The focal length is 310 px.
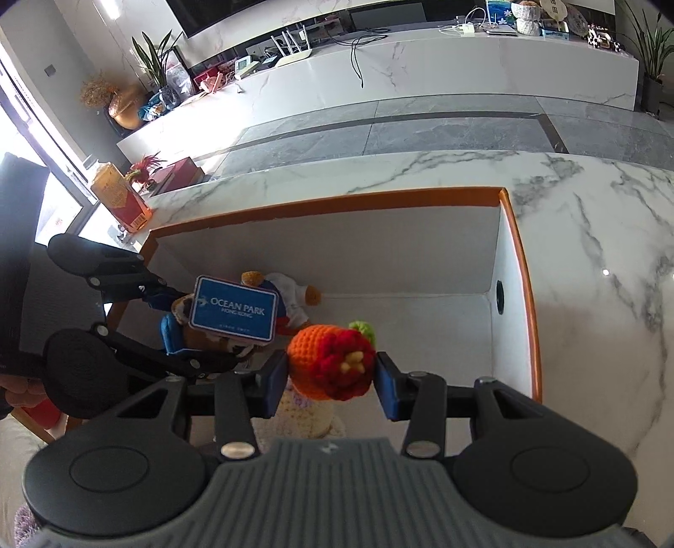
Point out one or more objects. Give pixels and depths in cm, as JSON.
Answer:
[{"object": "drink bottle", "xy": [120, 198], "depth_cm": 47.2}, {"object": "marble table", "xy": [589, 253], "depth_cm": 22.9}, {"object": "red flower", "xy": [332, 367], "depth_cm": 12.4}]

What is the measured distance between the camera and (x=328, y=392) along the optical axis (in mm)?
125

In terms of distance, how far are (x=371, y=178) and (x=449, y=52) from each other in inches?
48.08

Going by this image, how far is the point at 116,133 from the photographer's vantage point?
1.910 metres

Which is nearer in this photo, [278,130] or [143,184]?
[143,184]

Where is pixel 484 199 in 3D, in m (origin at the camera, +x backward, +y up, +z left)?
(-0.165, 0.049, -0.089)

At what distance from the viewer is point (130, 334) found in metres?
0.236

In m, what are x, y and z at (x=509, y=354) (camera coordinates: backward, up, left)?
(-0.161, -0.041, -0.104)

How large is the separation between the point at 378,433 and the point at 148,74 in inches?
96.35

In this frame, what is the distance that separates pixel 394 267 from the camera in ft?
0.782

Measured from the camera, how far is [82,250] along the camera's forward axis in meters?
0.164

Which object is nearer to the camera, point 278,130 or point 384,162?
point 384,162

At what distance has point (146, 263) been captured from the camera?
25.7 centimetres

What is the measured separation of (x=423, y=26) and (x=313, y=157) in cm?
96.7

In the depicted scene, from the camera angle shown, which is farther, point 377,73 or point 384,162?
point 377,73

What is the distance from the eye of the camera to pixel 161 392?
0.078m

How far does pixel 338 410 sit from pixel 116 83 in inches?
109.66

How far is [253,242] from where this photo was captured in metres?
0.242
